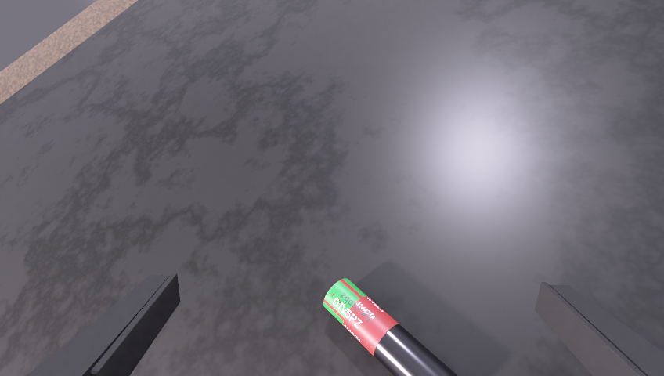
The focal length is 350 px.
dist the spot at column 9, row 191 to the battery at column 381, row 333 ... 42.6 cm.
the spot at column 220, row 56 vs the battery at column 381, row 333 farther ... The spot at column 220, row 56.
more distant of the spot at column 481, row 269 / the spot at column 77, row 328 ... The spot at column 77, row 328.
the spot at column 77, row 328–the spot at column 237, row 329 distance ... 12.7 cm.
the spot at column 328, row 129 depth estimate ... 25.6 cm.
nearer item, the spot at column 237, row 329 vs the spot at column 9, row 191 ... The spot at column 237, row 329.
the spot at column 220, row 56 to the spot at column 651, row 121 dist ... 35.5 cm.
